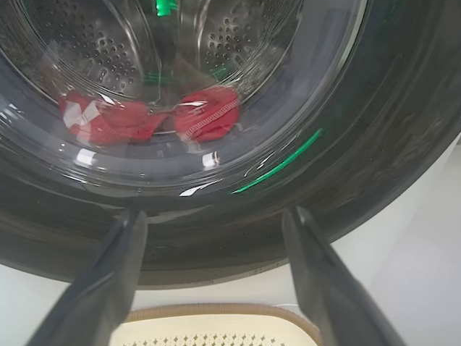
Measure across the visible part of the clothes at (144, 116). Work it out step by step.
Physical span ≈ 17.1 cm
Endpoints: (63, 119), (238, 113)
Span in pixels = sqrt((238 - 63)^2 + (119 - 113)^2) = 175 px
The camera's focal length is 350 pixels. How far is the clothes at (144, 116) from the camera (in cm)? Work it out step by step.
Distance = focal length * physical span / span in pixels = 350 * 17.1 / 175 = 34.2 cm
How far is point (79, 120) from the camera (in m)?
0.334
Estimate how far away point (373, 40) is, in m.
0.277
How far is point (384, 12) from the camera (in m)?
0.264
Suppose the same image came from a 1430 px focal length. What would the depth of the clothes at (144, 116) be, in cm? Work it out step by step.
Distance = focal length * physical span / span in pixels = 1430 * 17.1 / 175 = 139.7 cm
